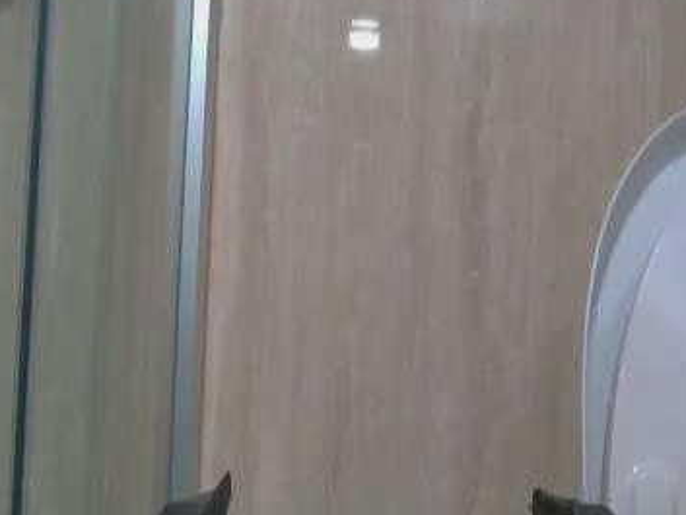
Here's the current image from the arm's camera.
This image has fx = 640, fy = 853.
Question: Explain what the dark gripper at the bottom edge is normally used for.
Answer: It is used for grasping and picking up objects.

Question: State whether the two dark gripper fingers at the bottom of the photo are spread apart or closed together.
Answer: Spread apart

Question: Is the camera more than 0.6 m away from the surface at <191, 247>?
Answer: yes

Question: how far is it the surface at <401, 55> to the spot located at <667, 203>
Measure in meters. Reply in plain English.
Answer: A string stretched from the surface at <401, 55> to the spot located at <667, 203> would measure 0.419 m.

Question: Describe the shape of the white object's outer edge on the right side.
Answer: Curved and rounded

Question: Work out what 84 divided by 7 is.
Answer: 12

